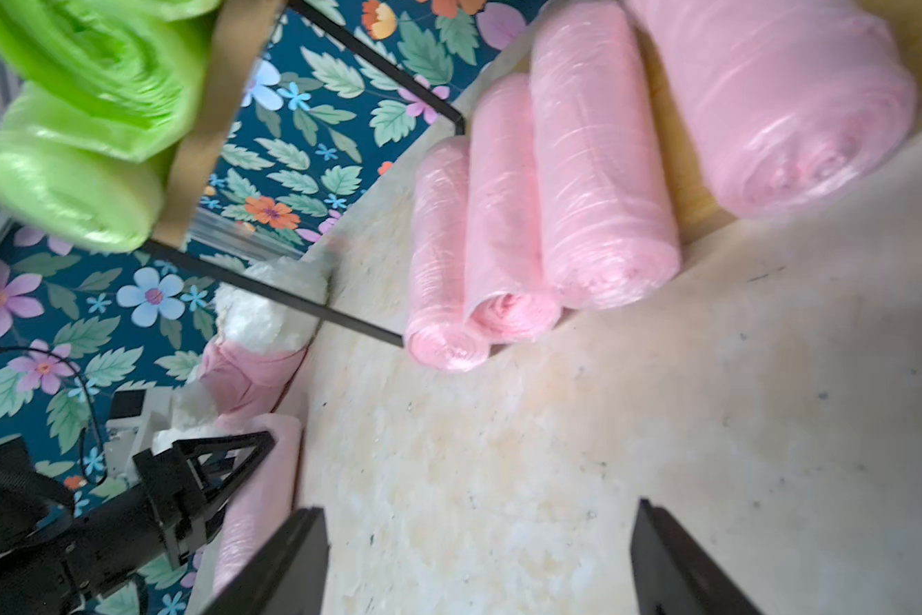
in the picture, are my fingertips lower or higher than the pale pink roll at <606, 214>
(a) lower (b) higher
a
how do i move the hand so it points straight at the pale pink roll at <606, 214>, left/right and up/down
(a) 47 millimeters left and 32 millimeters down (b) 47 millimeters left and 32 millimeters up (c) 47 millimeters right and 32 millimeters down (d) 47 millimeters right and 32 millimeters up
d
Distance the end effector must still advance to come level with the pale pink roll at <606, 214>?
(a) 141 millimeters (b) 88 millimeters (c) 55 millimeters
b
